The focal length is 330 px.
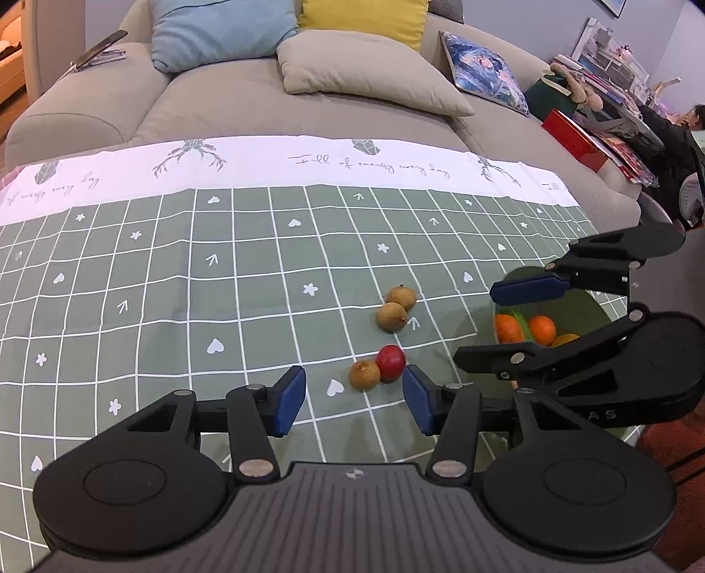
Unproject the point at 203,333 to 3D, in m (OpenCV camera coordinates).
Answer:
(-0.129, 0.033, 0.260)

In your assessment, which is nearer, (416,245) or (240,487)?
(240,487)

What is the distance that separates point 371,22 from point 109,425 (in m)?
1.134

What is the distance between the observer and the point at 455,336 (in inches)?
12.58

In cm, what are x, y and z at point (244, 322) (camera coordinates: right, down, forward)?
(-9.6, 2.5, 27.5)

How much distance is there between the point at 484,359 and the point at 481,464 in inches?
5.69

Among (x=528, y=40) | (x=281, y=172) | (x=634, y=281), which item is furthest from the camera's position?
(x=528, y=40)

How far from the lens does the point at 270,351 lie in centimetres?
26.6

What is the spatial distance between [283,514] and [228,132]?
0.559 meters

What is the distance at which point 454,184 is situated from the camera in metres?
0.508

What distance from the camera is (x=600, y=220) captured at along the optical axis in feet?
2.925

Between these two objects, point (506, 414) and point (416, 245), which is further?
point (416, 245)

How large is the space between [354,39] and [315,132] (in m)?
0.414

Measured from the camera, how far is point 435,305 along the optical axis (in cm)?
33.8

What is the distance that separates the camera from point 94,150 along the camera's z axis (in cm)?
39.2

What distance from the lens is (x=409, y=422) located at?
25.6cm

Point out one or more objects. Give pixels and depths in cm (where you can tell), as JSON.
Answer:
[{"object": "brown fruit", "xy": [364, 375], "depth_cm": 25.3}, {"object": "small red fruit", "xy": [391, 362], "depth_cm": 26.4}, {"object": "person", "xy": [688, 128]}, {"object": "beige sofa", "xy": [265, 97], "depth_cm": 55.6}, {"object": "green checked tablecloth", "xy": [176, 287], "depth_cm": 27.7}, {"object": "green bowl", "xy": [591, 304], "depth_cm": 29.5}]

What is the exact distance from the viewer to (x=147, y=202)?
335 mm
